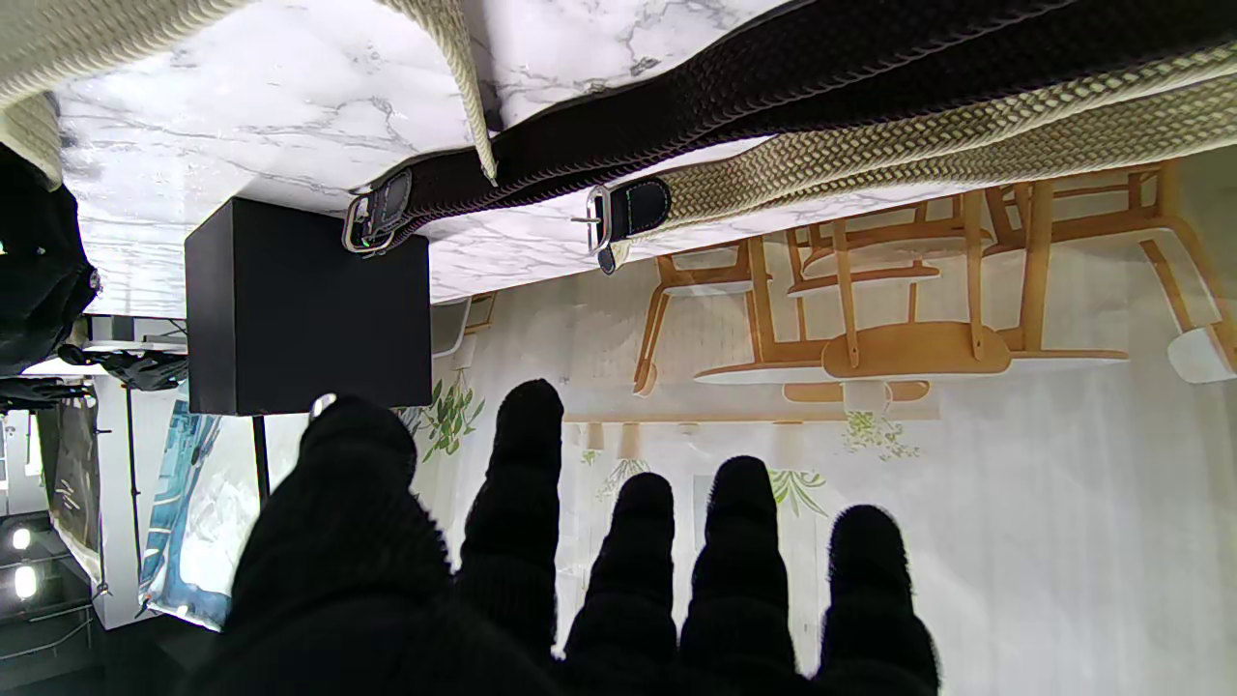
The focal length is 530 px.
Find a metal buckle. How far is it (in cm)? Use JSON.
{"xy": [599, 218], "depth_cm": 35.7}
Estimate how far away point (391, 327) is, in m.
0.427
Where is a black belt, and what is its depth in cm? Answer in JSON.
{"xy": [835, 64], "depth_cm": 17.5}
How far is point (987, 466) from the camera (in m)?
0.528
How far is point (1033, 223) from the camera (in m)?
0.533
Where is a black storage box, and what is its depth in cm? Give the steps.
Location: (306, 312)
Edges: (305, 212), (310, 404)
Size in pixels = √((310 - 305)² + (404 - 212)²) = 192 px
Physical size ≈ 13.7 cm
Distance = focal length × physical size / size in pixels = 530 × 13.7 / 192 = 37.8 cm
